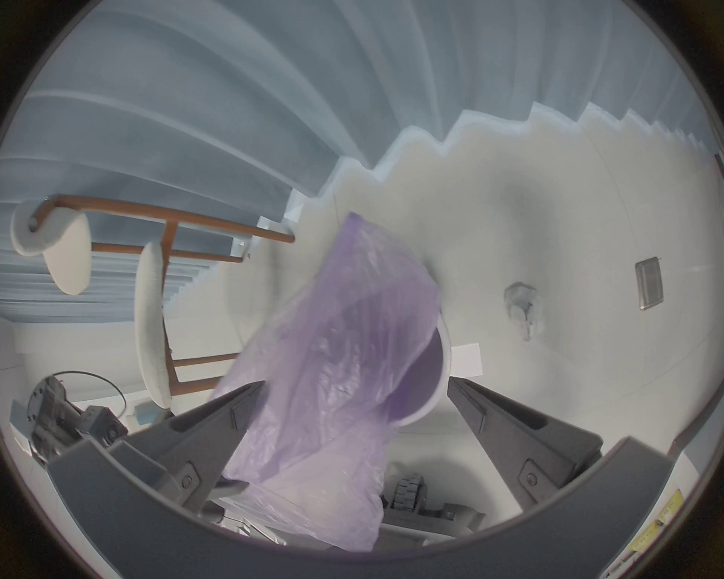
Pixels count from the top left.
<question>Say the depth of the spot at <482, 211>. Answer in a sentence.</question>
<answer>The z-distance from the camera to the spot at <482, 211> is 385 millimeters.</answer>
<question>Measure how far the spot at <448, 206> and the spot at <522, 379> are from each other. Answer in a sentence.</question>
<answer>A straight line from the spot at <448, 206> to the spot at <522, 379> would be 439 millimeters long.</answer>
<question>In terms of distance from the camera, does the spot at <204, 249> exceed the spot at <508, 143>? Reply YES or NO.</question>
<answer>YES</answer>
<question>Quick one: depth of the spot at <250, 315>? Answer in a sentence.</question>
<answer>The spot at <250, 315> is at a depth of 750 millimeters.</answer>
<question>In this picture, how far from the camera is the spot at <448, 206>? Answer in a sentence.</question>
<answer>Along the camera's viewing axis, the spot at <448, 206> is 417 millimeters out.</answer>
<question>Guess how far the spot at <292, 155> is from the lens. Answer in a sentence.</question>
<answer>The spot at <292, 155> lies at roughly 407 millimeters from the camera.</answer>
